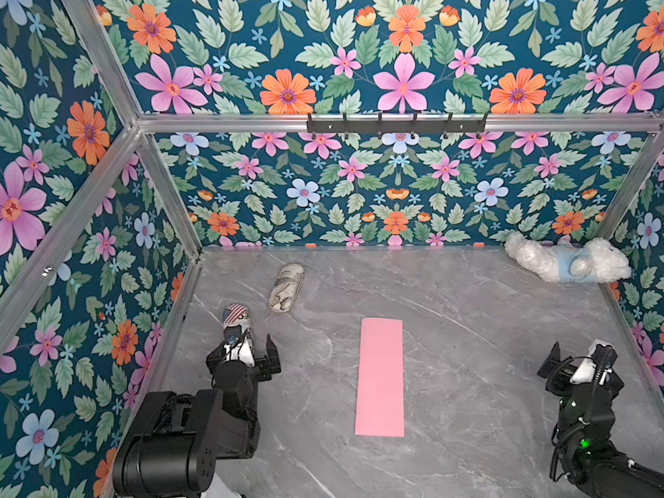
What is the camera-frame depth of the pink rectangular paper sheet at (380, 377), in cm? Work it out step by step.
Edges: (380, 318), (380, 436)
Physical span ≈ 29.0 cm
Span in pixels = 436 − 318 = 118 px
Focal length ≈ 420 px
Distance from the camera = focal length × physical span ÷ span in pixels = 420 × 29.0 ÷ 118 = 103.2 cm
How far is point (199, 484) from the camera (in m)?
0.469
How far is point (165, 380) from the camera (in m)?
0.979
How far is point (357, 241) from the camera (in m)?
1.246
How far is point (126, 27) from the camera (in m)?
0.809
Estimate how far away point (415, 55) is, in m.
0.849
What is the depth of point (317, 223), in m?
1.193
